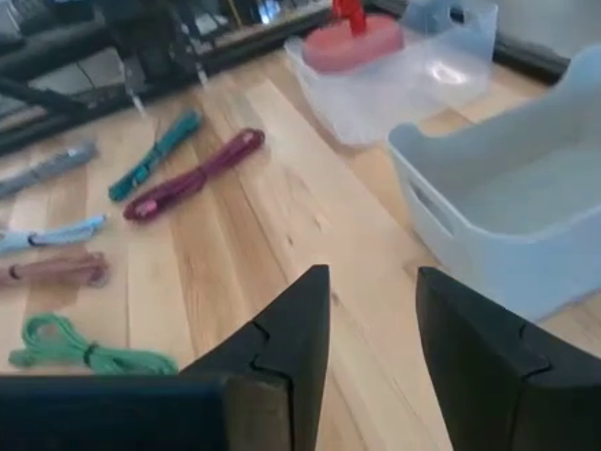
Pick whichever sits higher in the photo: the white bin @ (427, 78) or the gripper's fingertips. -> The white bin @ (427, 78)
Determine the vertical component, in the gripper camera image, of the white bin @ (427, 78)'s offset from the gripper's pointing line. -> Up: 22 millimetres
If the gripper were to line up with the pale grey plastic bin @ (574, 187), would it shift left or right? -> Right
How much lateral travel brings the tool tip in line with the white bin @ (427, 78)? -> Right: 83 millimetres
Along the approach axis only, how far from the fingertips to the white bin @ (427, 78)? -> Approx. 359 millimetres
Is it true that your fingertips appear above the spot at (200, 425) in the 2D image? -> Yes
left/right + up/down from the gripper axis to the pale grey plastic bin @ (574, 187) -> Right: 174 millimetres / down: 47 millimetres
